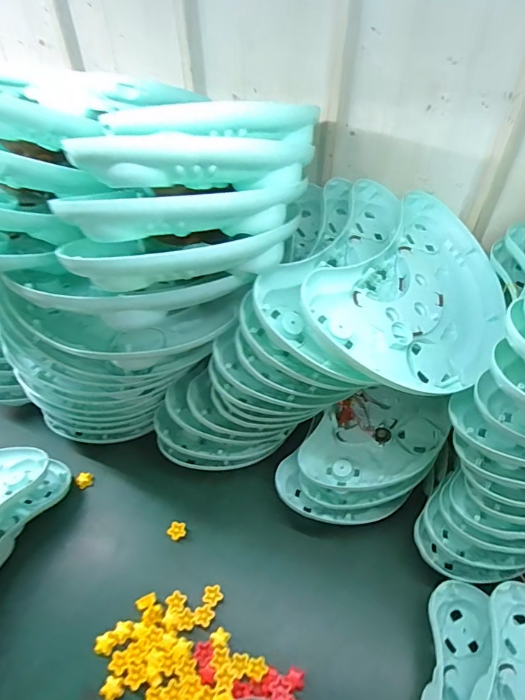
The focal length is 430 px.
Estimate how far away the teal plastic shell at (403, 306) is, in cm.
54.9
